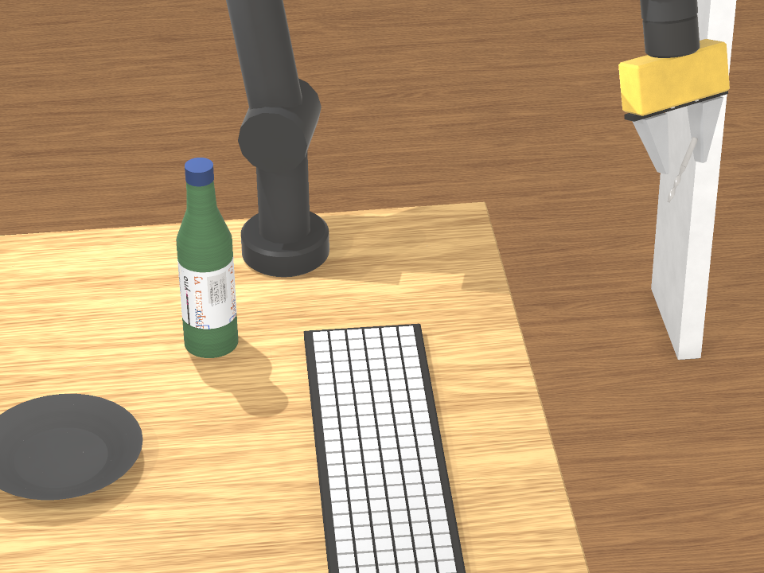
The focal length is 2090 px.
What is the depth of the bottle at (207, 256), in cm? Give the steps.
Actual span ≈ 5.9 cm
Edge pixels: (177, 259), (233, 255)
Apparent span = √((233 − 177)² + (259 − 255)²) = 56 px
Depth = focal length × actual span ÷ apparent span = 2090 × 5.9 ÷ 56 = 220.2 cm
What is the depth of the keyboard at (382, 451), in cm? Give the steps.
Actual span ≈ 12.9 cm
Edge pixels: (317, 458), (442, 445)
Apparent span = √((442 − 317)² + (458 − 445)²) = 126 px
Depth = focal length × actual span ÷ apparent span = 2090 × 12.9 ÷ 126 = 214.0 cm
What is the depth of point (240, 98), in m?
4.566
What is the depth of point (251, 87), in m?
2.305
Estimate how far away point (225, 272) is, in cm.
224.2
